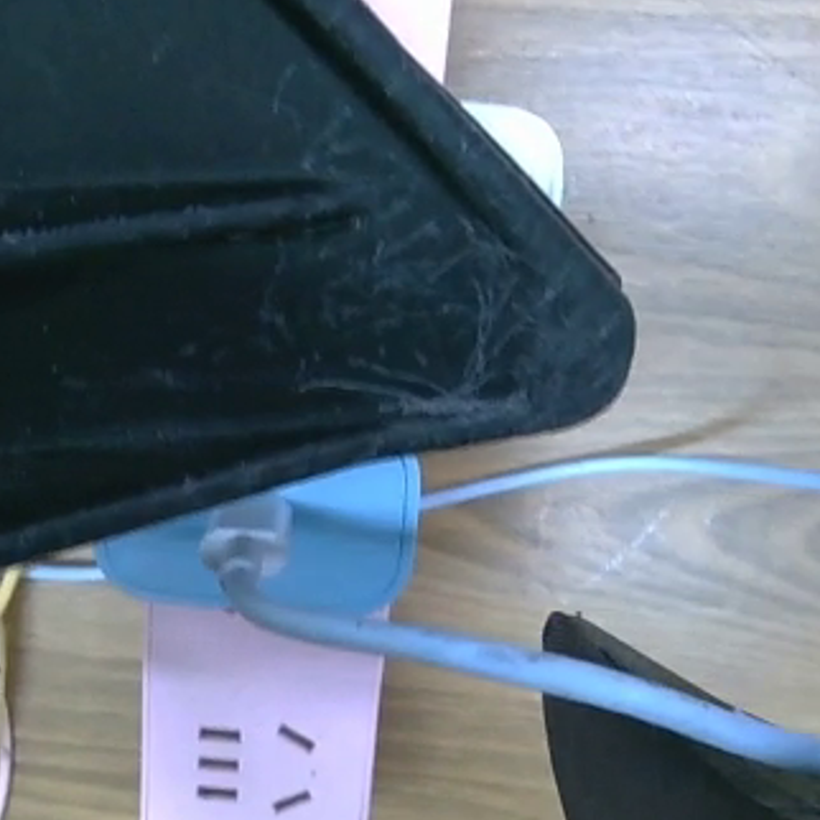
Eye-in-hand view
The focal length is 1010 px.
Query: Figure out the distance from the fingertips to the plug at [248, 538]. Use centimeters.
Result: ~3.5 centimeters
